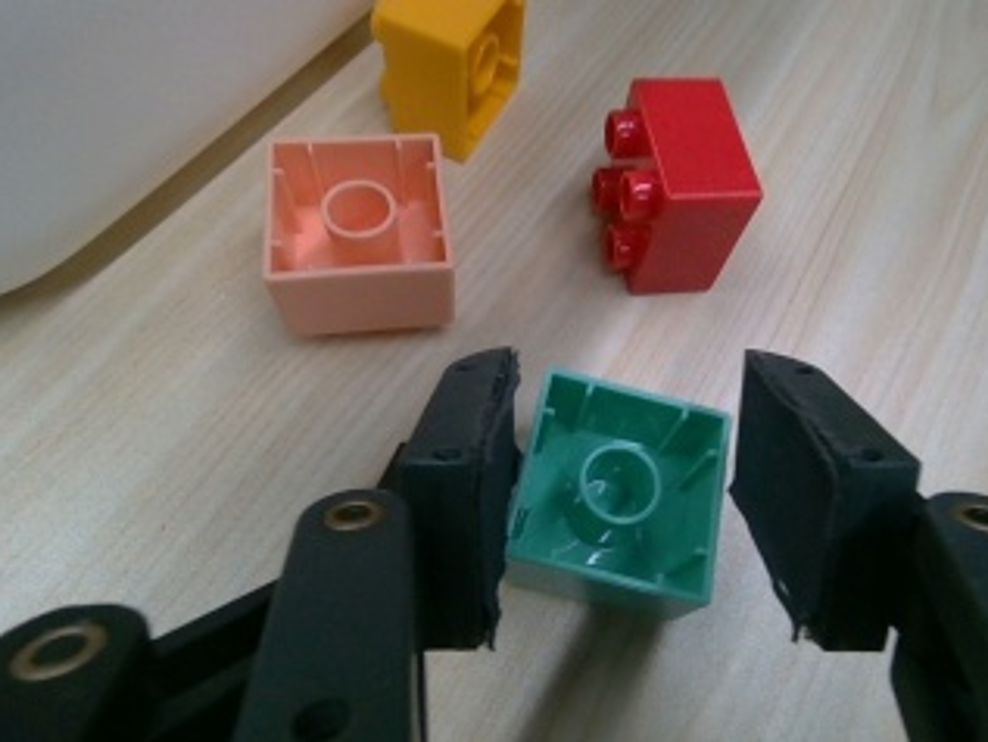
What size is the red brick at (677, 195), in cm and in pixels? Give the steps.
Real span ≈ 4.3 cm
Endpoints: (677, 79), (677, 291)
Apparent span = 291 - 79 = 212 px
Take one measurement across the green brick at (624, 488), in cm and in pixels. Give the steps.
Real span ≈ 3.0 cm
Endpoints: (601, 595), (645, 394)
Apparent span = √((645 - 601)² + (595 - 394)²) = 206 px
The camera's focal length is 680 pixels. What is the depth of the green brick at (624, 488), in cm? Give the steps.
Distance = focal length × real span / apparent span = 680 × 3.0 / 206 = 9.9 cm
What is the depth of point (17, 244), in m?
0.11
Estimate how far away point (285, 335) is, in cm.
13.3
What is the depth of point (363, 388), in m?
0.13
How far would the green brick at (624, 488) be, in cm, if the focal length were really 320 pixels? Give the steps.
Distance = focal length × real span / apparent span = 320 × 3.0 / 206 = 4.7 cm
